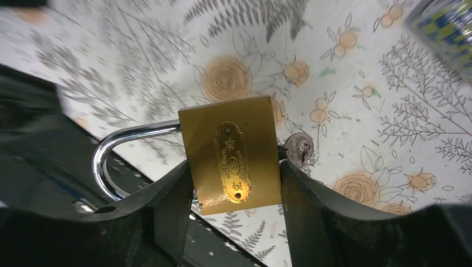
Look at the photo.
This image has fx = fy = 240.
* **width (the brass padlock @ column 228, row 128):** 1.9 inches
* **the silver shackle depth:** 5.4 inches
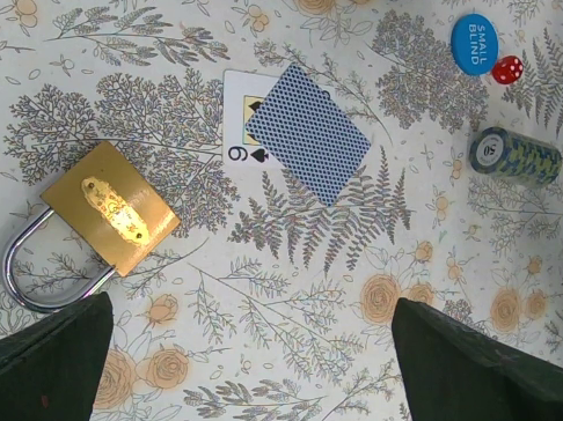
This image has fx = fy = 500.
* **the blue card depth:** 14.0 inches
